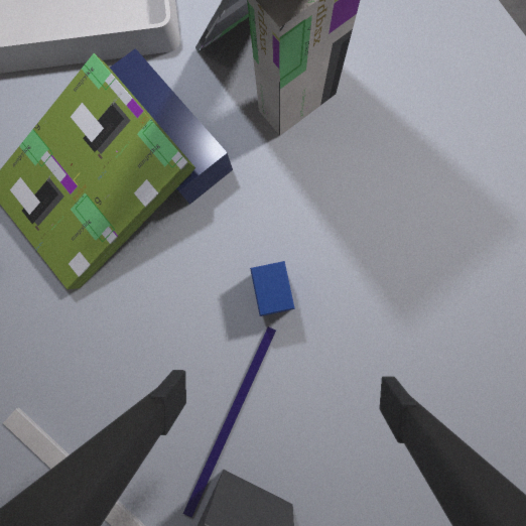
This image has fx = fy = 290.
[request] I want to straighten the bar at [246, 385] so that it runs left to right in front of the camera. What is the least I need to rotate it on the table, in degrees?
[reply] 65
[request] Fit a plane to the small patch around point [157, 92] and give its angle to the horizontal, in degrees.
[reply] 0
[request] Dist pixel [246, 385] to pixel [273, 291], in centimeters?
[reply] 10
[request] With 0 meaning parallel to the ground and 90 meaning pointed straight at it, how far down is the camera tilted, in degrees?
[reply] 80
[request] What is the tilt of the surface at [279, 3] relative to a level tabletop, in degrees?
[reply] 0
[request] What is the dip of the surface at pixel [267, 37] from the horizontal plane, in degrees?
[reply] 90
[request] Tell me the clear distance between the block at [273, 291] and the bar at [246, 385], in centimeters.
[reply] 1
